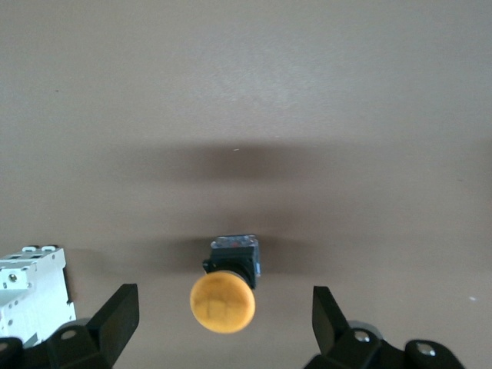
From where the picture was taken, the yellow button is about 0.17 meters away.
